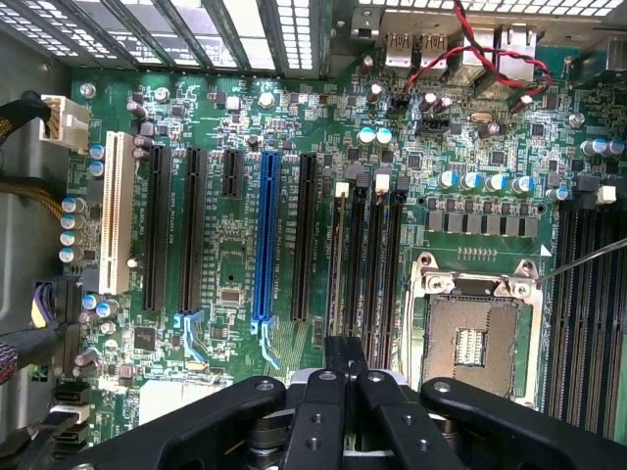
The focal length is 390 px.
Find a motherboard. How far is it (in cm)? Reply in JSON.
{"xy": [246, 255], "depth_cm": 21.6}
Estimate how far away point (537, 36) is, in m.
0.186
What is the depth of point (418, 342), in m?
0.214
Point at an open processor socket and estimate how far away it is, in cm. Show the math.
Position in the image: (475, 338)
Edges: (403, 323), (540, 333)
Span in pixels = sqrt((540 - 403)**2 + (333 - 323)**2) = 137 px
Real span ~ 7.7 cm
Distance from the camera = focal length * real span / span in pixels = 390 * 7.7 / 137 = 21.9 cm
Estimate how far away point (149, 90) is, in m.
0.214
